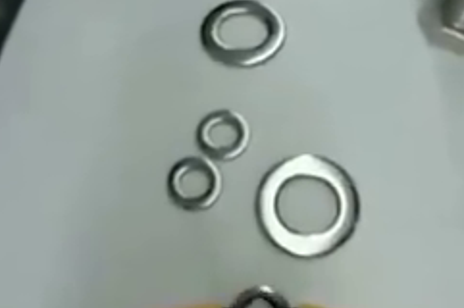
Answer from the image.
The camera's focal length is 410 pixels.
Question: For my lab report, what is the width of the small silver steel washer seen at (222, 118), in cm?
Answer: roughly 2 centimeters

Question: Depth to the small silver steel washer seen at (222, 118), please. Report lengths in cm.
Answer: 15 centimeters or so.

